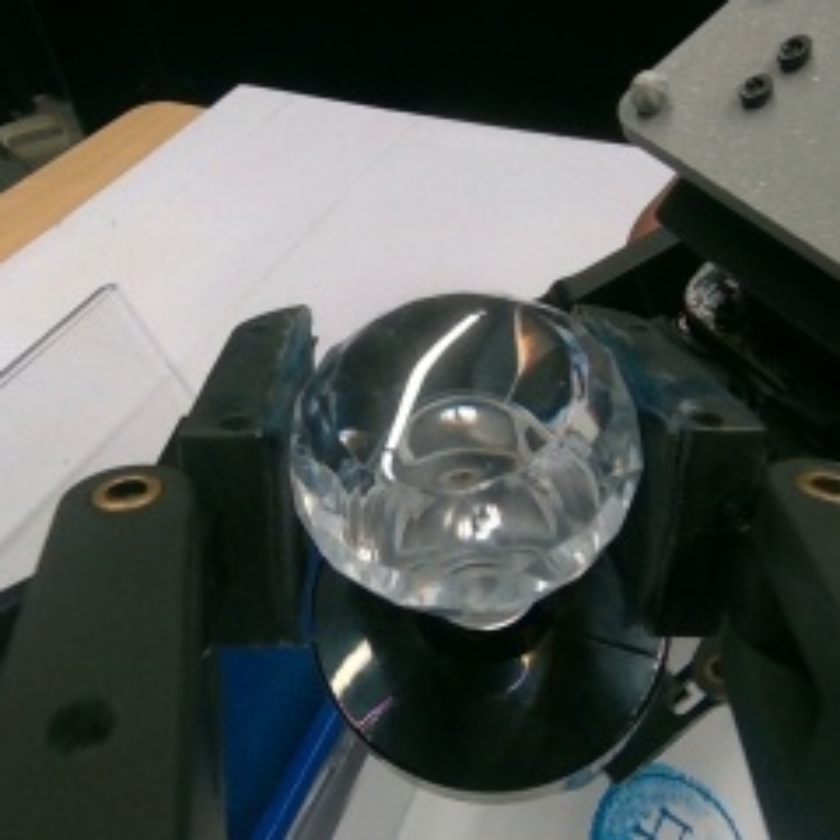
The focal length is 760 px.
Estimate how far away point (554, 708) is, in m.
0.097
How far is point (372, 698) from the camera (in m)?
0.098
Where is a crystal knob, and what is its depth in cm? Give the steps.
Location: (467, 428)
Edges: (303, 399), (625, 506)
Size in the image = sqrt((625 - 303)^2 + (506 - 399)^2) = 339 px
Physical size ≈ 4.0 cm
Depth = focal length * physical size / size in the image = 760 * 4.0 / 339 = 9.0 cm
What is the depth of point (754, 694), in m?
0.077
